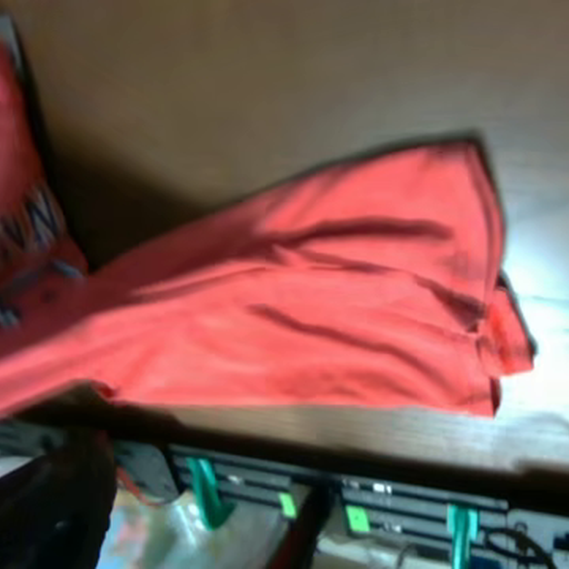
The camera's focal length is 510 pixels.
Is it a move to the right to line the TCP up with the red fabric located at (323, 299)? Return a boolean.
false
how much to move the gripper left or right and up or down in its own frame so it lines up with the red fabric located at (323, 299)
left: 2.8 cm, then down: 8.3 cm
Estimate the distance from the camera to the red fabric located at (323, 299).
roughly 34.5 cm
